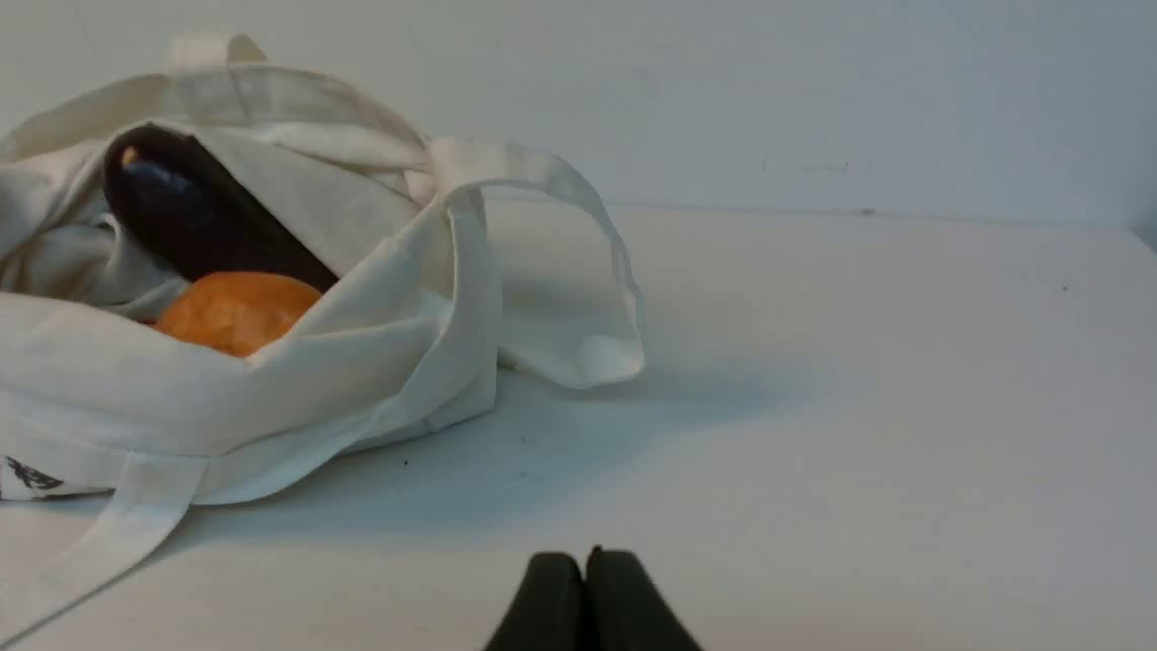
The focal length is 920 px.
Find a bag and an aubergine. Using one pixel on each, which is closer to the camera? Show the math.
Bag: at (64, 404), depth ≈ 28.7 cm
Aubergine: at (190, 214), depth ≈ 34.1 cm
Depths: 28.7 < 34.1
Closer to the camera: bag
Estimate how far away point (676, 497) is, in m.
0.343
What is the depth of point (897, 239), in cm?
52.6
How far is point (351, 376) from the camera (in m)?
0.299
